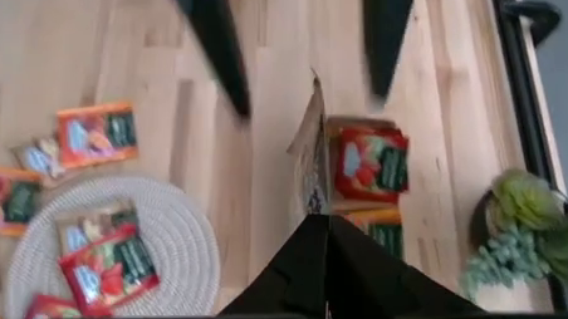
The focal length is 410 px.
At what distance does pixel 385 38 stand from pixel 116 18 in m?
0.45

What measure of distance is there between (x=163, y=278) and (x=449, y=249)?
0.967 feet

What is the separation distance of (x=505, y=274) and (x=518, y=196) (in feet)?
0.24

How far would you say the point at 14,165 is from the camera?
0.42m

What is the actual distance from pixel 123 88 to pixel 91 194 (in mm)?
126

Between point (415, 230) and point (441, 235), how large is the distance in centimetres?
2.9

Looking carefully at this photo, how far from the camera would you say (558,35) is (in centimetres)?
162.4

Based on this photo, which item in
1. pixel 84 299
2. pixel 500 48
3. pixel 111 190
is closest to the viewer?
pixel 84 299

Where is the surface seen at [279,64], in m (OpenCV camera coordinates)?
(-0.005, -0.113, 0.487)

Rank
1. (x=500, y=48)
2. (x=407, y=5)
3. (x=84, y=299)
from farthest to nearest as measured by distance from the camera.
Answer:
(x=500, y=48) → (x=84, y=299) → (x=407, y=5)

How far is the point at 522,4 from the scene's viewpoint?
0.51 m

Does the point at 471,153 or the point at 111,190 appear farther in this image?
the point at 471,153

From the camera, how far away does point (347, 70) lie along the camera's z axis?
1.613 feet

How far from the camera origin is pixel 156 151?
440 mm

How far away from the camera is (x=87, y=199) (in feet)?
1.33

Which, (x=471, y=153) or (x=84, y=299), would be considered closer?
(x=84, y=299)

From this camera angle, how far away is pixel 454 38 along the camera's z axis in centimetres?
52.0

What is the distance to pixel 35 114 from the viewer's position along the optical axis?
1.449 feet

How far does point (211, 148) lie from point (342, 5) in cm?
25.4

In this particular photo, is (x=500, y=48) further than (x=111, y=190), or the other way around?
(x=500, y=48)

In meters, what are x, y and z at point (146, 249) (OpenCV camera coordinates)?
(-0.134, 0.087, 0.398)

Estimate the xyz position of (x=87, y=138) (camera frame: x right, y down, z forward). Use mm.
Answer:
(-207, -22, 430)

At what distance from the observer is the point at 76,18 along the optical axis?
1.590ft
